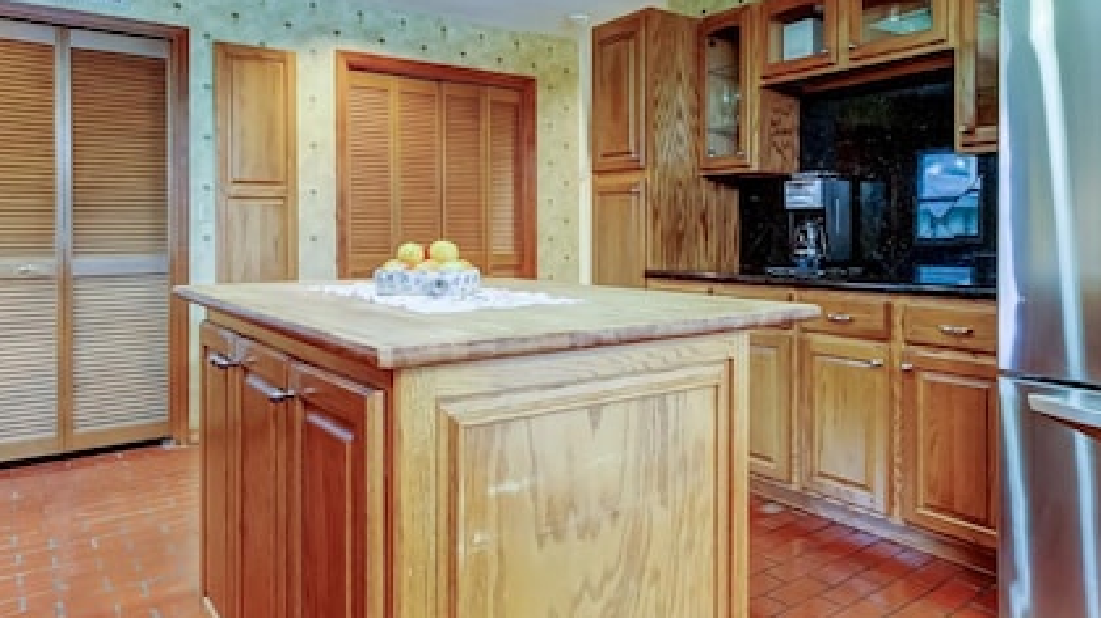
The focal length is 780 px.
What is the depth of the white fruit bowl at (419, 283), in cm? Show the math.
Edge pixels: (373, 283), (481, 280)
Actual span: about 24.7 cm
Span in pixels = sqrt((481 - 373)^2 + (283 - 280)^2) = 108 px
Distance = focal length * actual span / span in pixels = 780 * 24.7 / 108 = 178.4 cm
